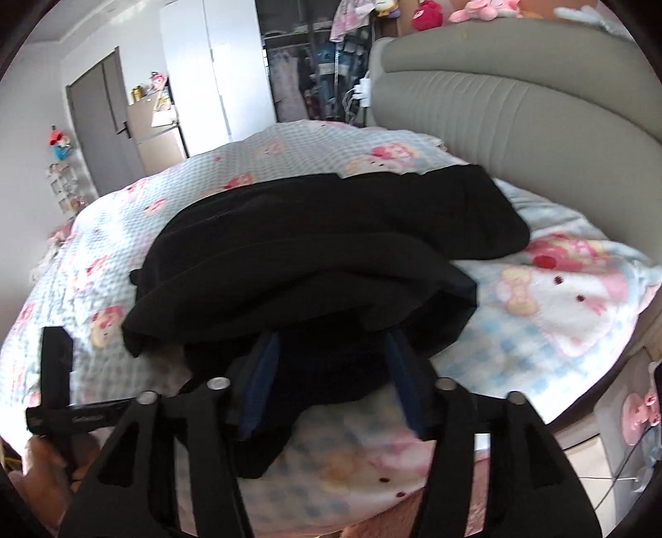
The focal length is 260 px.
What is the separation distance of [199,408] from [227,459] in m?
0.023

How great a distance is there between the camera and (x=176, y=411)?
0.217 ft

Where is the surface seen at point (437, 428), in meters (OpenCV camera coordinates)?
(0.033, 0.046, 0.064)

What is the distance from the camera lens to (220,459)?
4.8 centimetres

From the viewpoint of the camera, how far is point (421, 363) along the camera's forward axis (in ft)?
0.299

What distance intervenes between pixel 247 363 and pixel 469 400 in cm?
8.3

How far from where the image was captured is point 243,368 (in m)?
0.090

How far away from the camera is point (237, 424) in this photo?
64 millimetres

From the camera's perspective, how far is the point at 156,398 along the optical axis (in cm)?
6.6

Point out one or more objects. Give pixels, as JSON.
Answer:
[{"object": "grey door", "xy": [99, 124]}, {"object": "bed", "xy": [559, 298]}, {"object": "padded grey headboard", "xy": [517, 104]}, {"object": "white wardrobe", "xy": [215, 75]}]

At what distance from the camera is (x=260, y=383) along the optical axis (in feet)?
0.293

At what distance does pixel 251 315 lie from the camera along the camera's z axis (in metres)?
0.144

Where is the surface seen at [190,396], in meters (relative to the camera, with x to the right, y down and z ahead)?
(-0.047, 0.040, 0.070)
